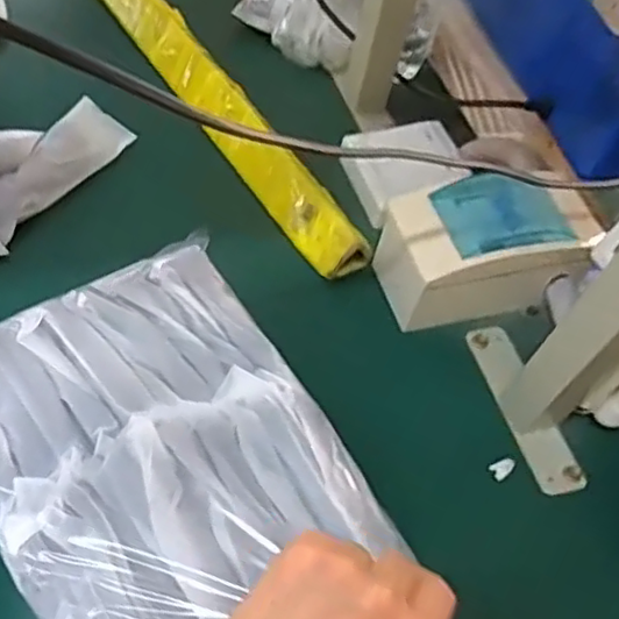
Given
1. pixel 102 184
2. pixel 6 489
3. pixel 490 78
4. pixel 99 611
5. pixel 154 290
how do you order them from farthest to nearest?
pixel 490 78, pixel 102 184, pixel 154 290, pixel 6 489, pixel 99 611

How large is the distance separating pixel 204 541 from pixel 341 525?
7.2 centimetres

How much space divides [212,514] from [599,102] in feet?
1.317

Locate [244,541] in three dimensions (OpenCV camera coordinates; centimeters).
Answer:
(-3.4, 12.3, 36.2)

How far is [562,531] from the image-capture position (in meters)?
0.723

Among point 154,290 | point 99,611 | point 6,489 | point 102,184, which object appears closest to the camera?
point 99,611

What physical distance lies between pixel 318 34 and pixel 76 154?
0.259 m

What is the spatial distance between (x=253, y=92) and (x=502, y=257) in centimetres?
33.6

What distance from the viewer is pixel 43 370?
0.403 m

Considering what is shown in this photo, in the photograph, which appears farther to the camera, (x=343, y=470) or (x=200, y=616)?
(x=343, y=470)

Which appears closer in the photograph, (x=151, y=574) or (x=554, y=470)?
(x=151, y=574)

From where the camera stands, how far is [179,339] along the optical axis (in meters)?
0.435

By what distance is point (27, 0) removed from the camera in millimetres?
730

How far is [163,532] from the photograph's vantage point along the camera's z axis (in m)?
0.356

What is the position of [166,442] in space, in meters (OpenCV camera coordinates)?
(-0.080, 0.075, 0.385)

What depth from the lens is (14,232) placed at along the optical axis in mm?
533

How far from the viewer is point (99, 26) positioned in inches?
27.85

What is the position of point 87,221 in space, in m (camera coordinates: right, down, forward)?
(-0.186, -0.072, 0.582)

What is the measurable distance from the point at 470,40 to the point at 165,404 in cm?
44.2

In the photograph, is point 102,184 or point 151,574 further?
point 102,184

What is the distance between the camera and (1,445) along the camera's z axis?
1.218 ft

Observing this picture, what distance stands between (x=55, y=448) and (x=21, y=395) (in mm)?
40

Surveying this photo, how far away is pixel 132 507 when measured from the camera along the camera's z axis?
359mm
